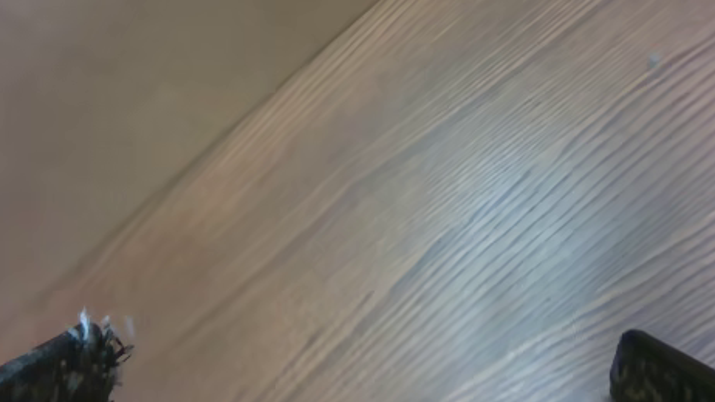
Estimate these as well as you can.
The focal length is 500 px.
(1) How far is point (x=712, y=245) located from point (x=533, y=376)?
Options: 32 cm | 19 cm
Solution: 19 cm
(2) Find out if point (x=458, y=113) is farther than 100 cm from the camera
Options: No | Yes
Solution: No
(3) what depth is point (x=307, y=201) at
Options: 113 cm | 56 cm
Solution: 56 cm
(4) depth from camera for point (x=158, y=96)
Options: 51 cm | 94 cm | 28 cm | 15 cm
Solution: 51 cm
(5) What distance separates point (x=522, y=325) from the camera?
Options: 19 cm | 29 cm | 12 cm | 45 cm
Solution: 45 cm
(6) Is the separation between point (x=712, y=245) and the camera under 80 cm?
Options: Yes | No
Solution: Yes
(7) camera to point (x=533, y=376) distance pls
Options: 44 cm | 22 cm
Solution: 44 cm
